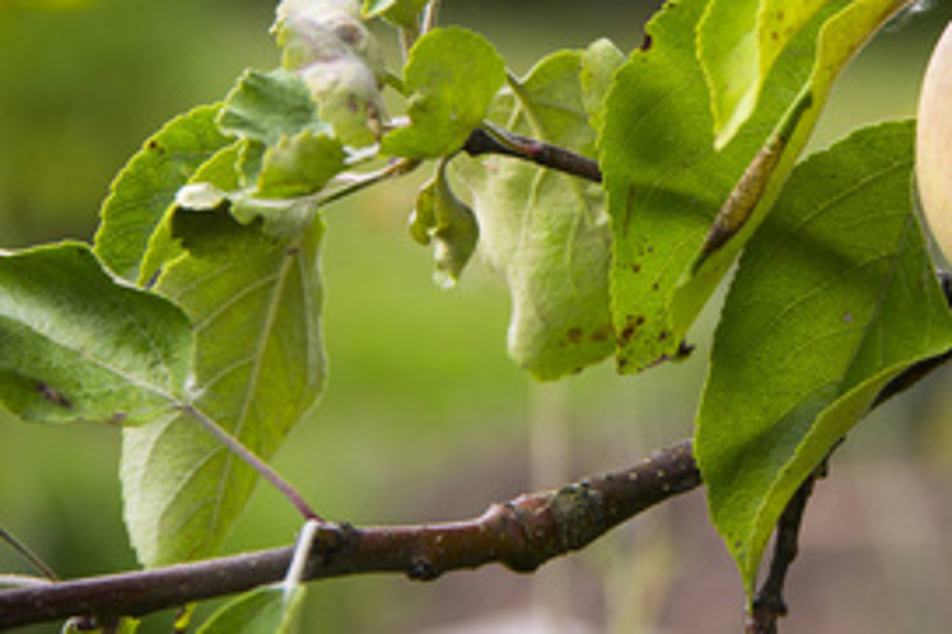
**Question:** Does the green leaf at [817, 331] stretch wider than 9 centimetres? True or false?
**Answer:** False.

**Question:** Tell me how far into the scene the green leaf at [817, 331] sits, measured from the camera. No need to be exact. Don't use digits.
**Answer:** Forty-seven centimetres.

